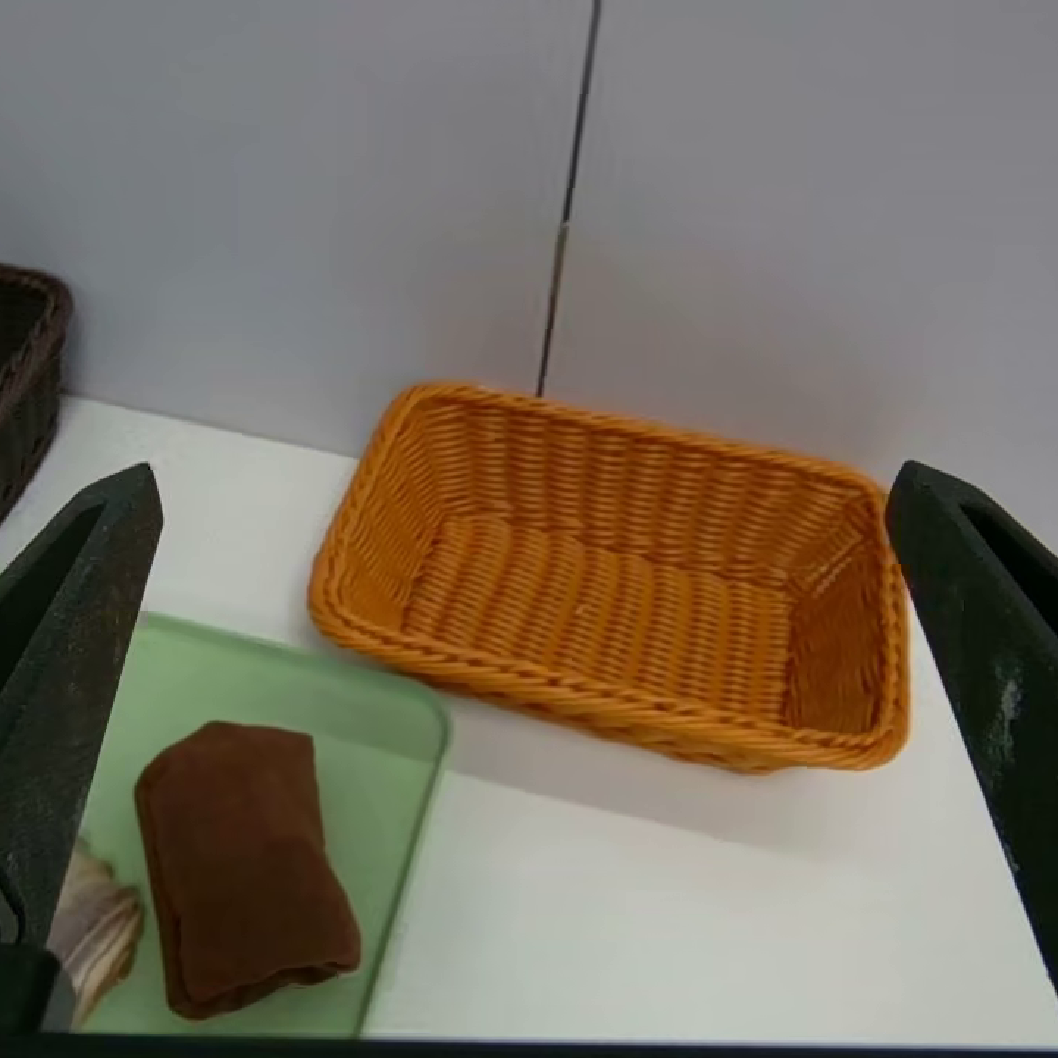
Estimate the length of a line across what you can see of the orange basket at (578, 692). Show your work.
True span ≈ 29.9 cm
Edges: (333, 517), (908, 644)
Span in the image = √((908 - 333)² + (644 - 517)²) = 589 px
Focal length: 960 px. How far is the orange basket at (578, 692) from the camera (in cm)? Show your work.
Depth = focal length · true span / span in the image = 960 · 29.9 / 589 = 48.7 cm
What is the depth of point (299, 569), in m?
0.600
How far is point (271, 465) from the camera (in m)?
0.657
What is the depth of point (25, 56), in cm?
49.3
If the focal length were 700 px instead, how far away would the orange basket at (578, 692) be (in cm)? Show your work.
Depth = focal length · true span / span in the image = 700 · 29.9 / 589 = 35.5 cm
